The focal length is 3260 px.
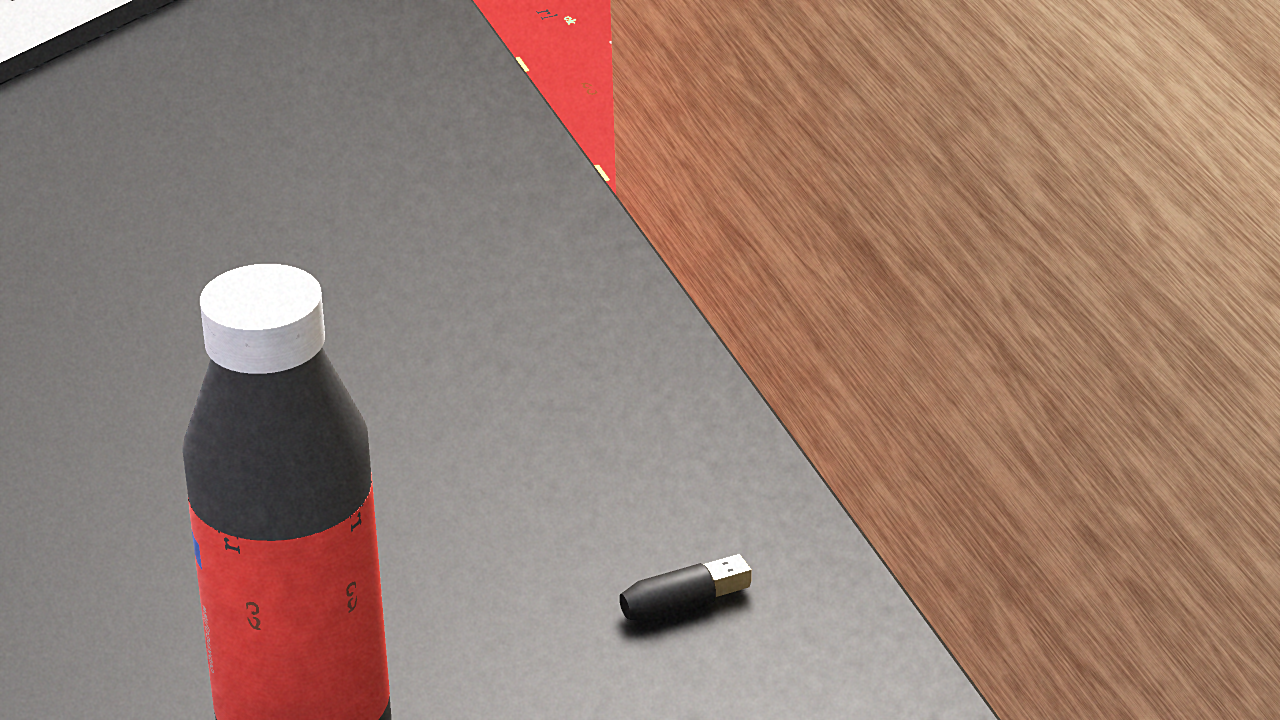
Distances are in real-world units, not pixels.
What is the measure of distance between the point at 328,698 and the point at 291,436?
8.1 cm

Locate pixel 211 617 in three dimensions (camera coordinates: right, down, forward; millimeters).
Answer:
(-111, 67, 847)

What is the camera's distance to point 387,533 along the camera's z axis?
965 mm

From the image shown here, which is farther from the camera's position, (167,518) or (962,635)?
(962,635)

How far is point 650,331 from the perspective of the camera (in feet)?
3.449

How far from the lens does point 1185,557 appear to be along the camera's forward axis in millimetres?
1306

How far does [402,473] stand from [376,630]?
0.448ft

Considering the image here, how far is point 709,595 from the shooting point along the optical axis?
3.042 feet

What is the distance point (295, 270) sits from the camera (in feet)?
2.682

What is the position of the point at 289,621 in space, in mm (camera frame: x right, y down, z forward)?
(-90, 67, 836)

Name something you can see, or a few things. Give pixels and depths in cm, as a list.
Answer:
- bottle (283,511): 81.6 cm

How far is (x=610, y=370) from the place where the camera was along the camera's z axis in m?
1.033

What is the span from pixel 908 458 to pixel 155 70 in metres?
0.507

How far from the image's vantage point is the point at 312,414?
0.812m

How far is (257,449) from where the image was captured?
0.810m

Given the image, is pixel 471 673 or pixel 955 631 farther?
pixel 955 631

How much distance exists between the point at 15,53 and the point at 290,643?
0.423 meters

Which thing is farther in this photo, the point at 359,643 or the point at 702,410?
the point at 702,410
